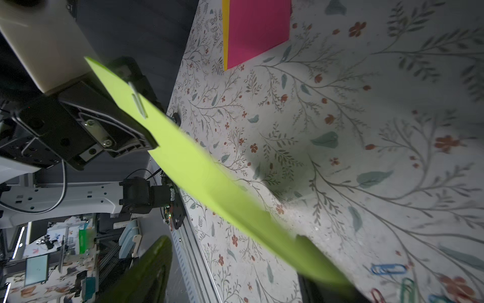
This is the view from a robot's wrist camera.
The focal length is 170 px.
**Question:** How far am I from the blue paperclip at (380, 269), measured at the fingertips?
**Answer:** About 172 mm from the blue paperclip at (380, 269).

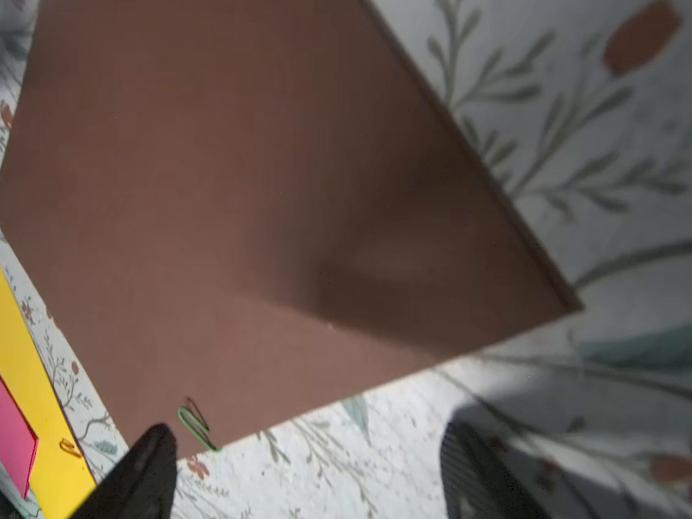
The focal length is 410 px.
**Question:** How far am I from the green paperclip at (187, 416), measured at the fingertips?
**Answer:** About 86 mm from the green paperclip at (187, 416).

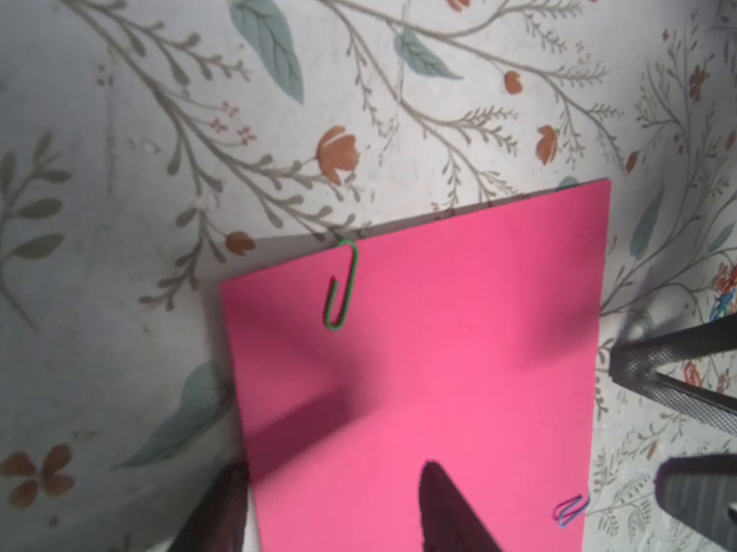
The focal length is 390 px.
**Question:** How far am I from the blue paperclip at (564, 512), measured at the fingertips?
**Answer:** About 143 mm from the blue paperclip at (564, 512).

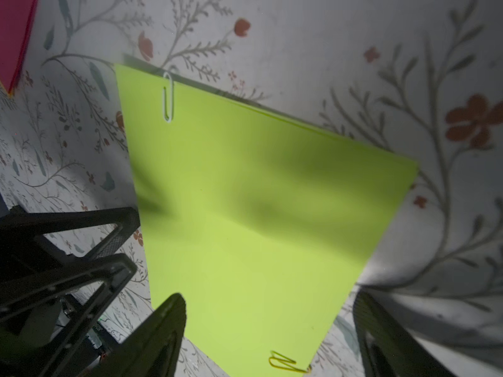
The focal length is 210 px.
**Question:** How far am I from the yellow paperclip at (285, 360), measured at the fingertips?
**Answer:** About 69 mm from the yellow paperclip at (285, 360).

